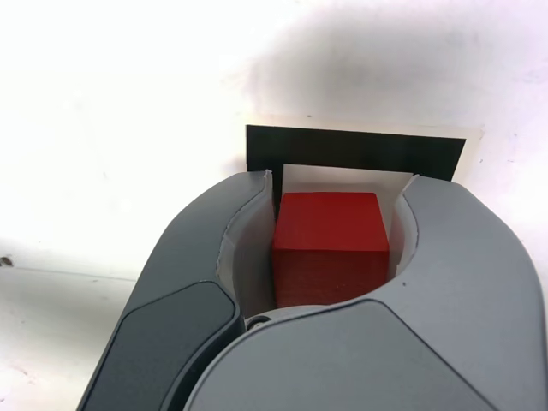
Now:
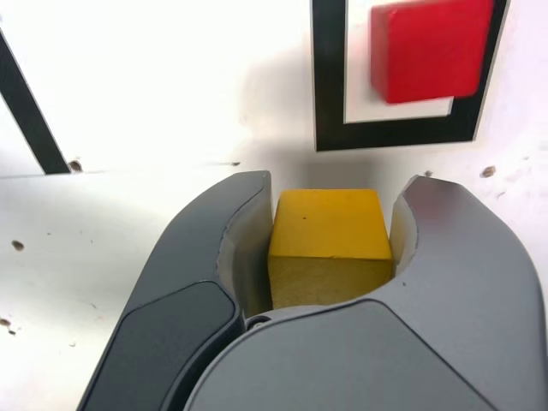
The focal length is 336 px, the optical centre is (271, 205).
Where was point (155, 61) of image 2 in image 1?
[88, 192]
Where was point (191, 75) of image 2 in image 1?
[124, 209]
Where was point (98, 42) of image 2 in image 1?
[31, 168]
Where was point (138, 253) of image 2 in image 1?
[70, 337]
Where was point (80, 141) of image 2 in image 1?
[12, 243]
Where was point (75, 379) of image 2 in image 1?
out of view
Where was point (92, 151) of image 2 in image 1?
[24, 253]
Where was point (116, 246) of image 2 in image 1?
[48, 329]
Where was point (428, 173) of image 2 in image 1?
hidden
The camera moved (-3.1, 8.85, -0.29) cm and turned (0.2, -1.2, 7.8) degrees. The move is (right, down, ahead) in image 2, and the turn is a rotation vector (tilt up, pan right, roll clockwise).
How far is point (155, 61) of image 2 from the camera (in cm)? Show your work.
In image 1: (88, 192)
Lens distortion: small
Corrected for the turn = (88, 192) rotated by (-0.2, 1.2, -7.8) degrees = (97, 218)
Disparity in y = 218 - 61 = 157 px
Pixels from centre = 218 - 205 = 13 px
Depth = (focal length · move down - pixels from centre · move ahead) / disparity = (336 · 8.85 - 13 · (-0.29)) / 157 = (2973.6 - (-3.77)) / 157 = 2977.37 / 157 = 19.0 cm
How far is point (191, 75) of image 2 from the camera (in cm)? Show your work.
In image 1: (124, 209)
Lens distortion: small
Corrected for the turn = (124, 209) rotated by (-0.2, 1.2, -7.8) degrees = (134, 229)
Disparity in y = 229 - 75 = 154 px
Pixels from centre = 229 - 205 = 24 px
Depth = (focal length · move down - pixels from centre · move ahead) / disparity = (336 · 8.85 - 24 · (-0.29)) / 154 = (2973.6 - (-6.96)) / 154 = 2980.56 / 154 = 19.4 cm
